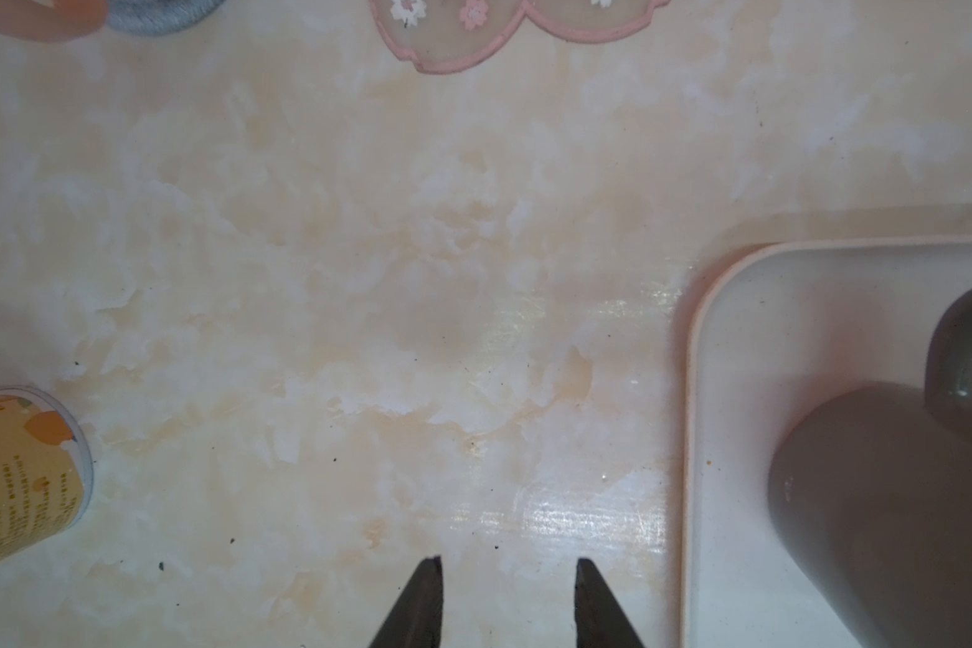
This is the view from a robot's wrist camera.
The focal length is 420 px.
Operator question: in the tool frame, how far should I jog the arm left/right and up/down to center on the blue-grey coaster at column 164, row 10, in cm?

Left: 14.2 centimeters, then up: 12.4 centimeters.

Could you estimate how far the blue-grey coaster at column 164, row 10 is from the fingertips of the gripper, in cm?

24.0 centimeters.

